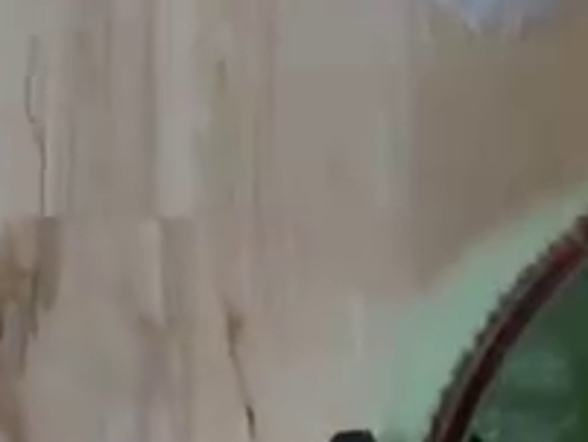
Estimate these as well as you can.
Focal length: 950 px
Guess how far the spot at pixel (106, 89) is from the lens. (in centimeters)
19.1cm.
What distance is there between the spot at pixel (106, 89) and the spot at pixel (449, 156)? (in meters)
0.070m.
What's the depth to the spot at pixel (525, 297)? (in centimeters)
8.0cm.
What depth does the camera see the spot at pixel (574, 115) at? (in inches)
7.9in.
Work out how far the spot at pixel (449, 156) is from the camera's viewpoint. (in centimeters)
19.7cm.
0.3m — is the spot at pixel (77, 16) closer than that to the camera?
Yes.
